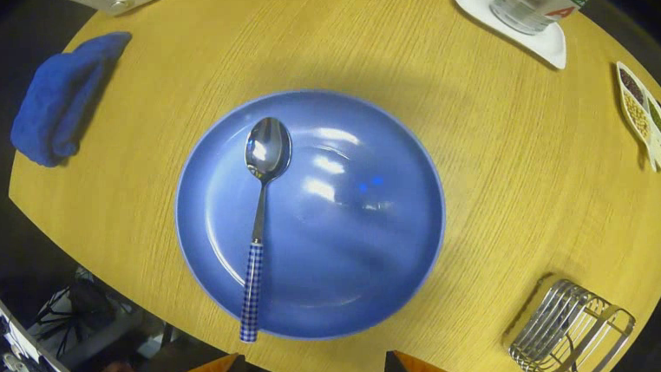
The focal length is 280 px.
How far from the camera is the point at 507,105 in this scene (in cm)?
21.9

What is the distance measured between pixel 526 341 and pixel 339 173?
0.24 meters

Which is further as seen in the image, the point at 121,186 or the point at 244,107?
the point at 121,186

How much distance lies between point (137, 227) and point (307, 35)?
27.4 centimetres

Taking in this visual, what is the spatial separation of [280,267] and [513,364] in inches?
11.41

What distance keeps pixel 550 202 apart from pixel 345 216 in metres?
0.20

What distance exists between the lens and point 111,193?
0.25 meters

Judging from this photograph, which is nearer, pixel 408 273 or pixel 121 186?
pixel 408 273

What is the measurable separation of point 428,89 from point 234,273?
9.64 inches

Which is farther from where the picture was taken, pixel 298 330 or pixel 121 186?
pixel 121 186

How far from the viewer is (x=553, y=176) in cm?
21.3

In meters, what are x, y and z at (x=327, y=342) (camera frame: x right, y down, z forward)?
(-0.002, 0.164, 0.226)

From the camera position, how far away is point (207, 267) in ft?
0.68

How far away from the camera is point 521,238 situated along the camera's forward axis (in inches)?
8.45

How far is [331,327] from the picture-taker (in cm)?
19.6

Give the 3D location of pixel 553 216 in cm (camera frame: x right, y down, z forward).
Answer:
(21.3, 1.7, 21.2)

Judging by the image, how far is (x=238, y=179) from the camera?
0.22 meters

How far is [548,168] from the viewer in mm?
213

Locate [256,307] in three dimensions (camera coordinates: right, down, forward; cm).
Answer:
(-5.6, 10.2, 18.8)

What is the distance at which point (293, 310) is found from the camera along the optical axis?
8.31 inches

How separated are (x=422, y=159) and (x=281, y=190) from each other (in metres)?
0.11
